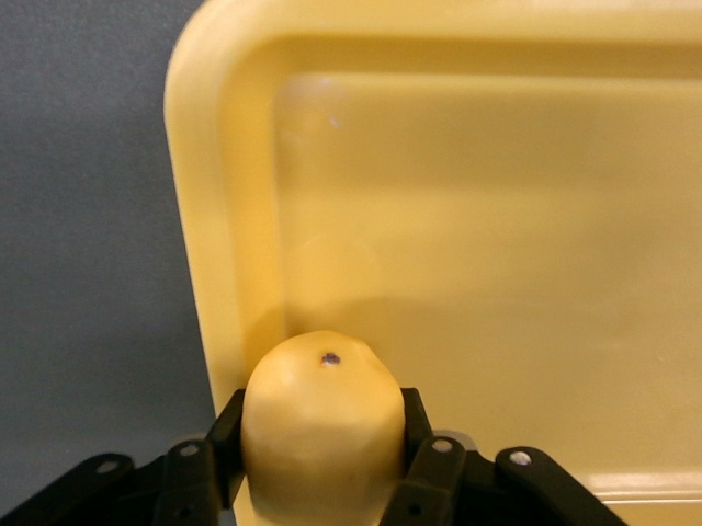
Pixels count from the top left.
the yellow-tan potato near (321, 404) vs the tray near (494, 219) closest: yellow-tan potato
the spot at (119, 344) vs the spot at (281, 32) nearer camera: spot at (281, 32)
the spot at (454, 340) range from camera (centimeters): 18.1
